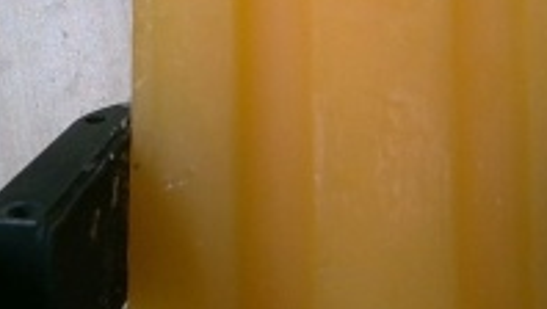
(1) Please report the distance between the lens and the yellow plastic toy seen at (385, 133).
Solution: Approximately 7.7 cm
(2) depth of point (117, 191)
Solution: Approximately 8.3 cm
(3) Measure the straight-line distance from point (42, 20) to the yellow plastic toy seen at (385, 133).
Solution: Approximately 13.1 cm
